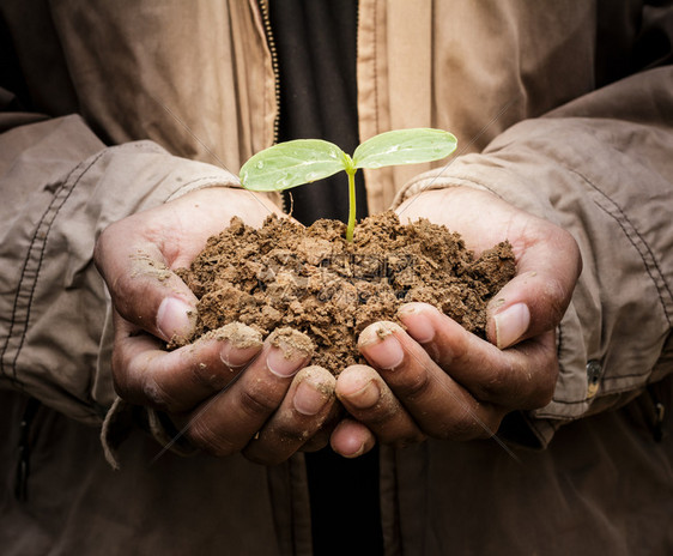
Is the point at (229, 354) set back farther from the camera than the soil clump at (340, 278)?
nope
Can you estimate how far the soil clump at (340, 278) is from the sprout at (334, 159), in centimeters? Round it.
Best guess: 6 centimeters.
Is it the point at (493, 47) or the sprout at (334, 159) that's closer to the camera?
Closer: the sprout at (334, 159)
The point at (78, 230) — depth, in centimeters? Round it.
I'd say 37 centimeters.
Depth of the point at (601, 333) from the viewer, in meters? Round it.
The point at (601, 333) sits about 0.37 meters away.
